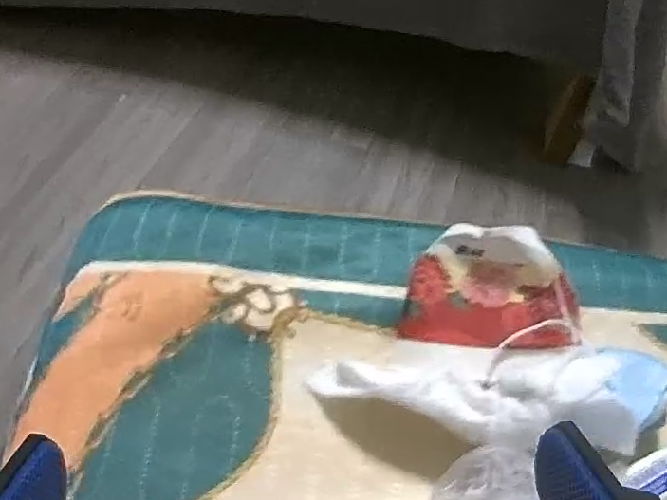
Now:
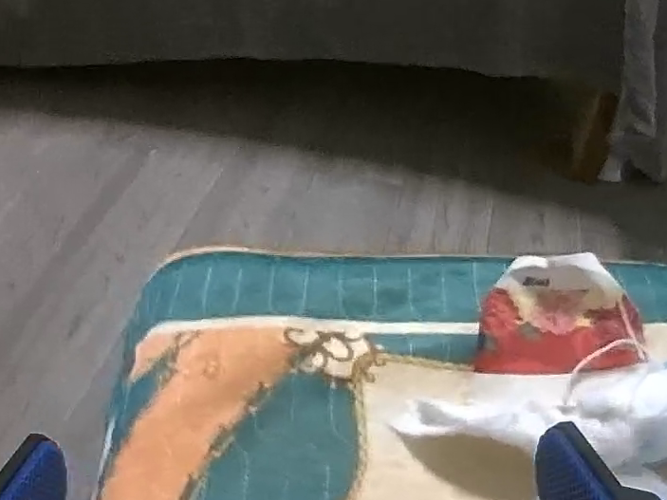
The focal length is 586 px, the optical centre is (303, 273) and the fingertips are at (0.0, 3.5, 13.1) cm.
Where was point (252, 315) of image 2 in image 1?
[180, 260]
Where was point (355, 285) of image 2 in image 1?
[287, 238]
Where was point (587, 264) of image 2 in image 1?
[525, 238]
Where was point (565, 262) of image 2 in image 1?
[501, 233]
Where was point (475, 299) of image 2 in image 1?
[408, 263]
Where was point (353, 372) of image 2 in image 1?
[274, 326]
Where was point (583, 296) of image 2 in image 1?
[518, 271]
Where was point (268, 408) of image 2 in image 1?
[185, 354]
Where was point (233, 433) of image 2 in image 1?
[148, 376]
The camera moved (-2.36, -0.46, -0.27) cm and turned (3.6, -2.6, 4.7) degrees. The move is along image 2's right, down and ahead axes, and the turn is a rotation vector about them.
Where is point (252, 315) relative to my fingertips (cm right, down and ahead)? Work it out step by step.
Match in image 1: (180, 260)
Lens distortion: small
Corrected for the turn = (180, 260) rotated by (-3.6, 2.6, -4.7) degrees = (208, 306)
Disparity in x = 208 - 252 = -44 px
Pixels from centre = 208 - 303 = -95 px
Depth = (focal length * move right - pixels from centre * move ahead) / disparity = (586 * (-2.36) - (-95) * (-0.27)) / (-44) = (-1382.96 - 25.65) / (-44) = -1408.61 / (-44) = 32.0 cm
Right of the camera = (x - centre x) * depth / focal length = (252 - 303) * 32.0 / 586 = -2.8 cm
Down from the camera = (y - centre y) * depth / focal length = (315 - 273) * 32.0 / 586 = 2.3 cm
From the fingertips = (right, down, depth) - fingertips = (-2.8, 2.3, 32.0) - (0.0, 3.5, 13.1) = (-2.8, -1.2, 18.9) cm
If I closed now, would that point be between the fingertips? no
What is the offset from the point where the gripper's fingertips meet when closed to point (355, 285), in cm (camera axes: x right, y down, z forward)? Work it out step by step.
Match in image 1: (287, 238)
Lens distortion: small
Corrected for the turn = (287, 238) rotated by (-3.6, 2.6, -4.7) degrees = (312, 275)
Disparity in x = 312 - 355 = -43 px
Pixels from centre = 312 - 303 = 9 px
Depth = (focal length * move right - pixels from centre * move ahead) / disparity = (586 * (-2.36) - 9 * (-0.27)) / (-43) = (-1382.96 - (-2.43)) / (-43) = -1380.53 / (-43) = 32.1 cm
Right of the camera = (x - centre x) * depth / focal length = (355 - 303) * 32.1 / 586 = 2.8 cm
Down from the camera = (y - centre y) * depth / focal length = (285 - 273) * 32.1 / 586 = 0.7 cm
From the fingertips = (right, down, depth) - fingertips = (2.8, 0.7, 32.1) - (0.0, 3.5, 13.1) = (2.8, -2.8, 19.0) cm
If I closed now, would that point be between the fingertips? no
